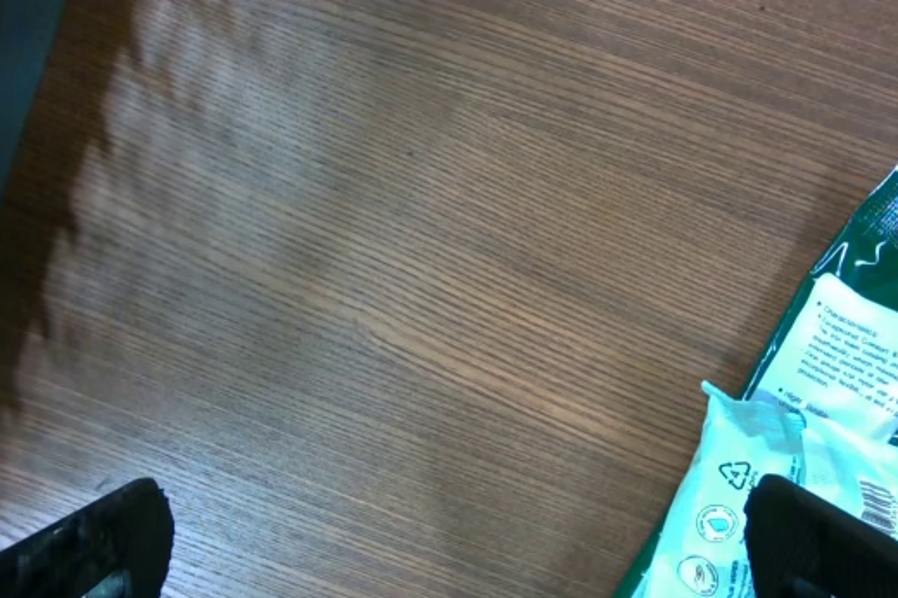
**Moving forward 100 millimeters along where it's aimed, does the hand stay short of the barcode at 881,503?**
no

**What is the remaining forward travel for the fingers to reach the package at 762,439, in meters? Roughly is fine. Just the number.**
0.07

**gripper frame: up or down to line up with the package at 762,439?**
down

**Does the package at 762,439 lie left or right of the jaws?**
right

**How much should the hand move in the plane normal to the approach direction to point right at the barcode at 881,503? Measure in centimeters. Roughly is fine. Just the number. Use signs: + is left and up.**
(-14, -6)

